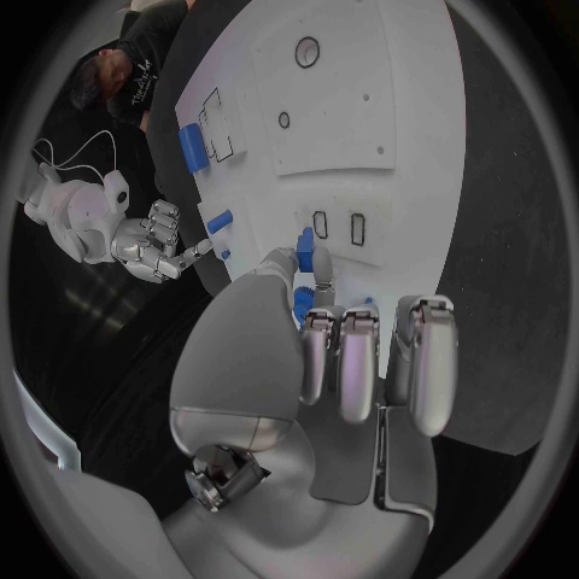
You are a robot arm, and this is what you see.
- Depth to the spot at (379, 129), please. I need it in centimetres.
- 7.9 cm
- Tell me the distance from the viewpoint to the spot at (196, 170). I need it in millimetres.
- 203 mm
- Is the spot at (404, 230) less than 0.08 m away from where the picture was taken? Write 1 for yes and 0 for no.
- 0
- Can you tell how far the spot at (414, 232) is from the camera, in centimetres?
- 10.4 cm
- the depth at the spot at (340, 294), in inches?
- 7.5 in
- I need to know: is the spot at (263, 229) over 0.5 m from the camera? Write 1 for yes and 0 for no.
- 0
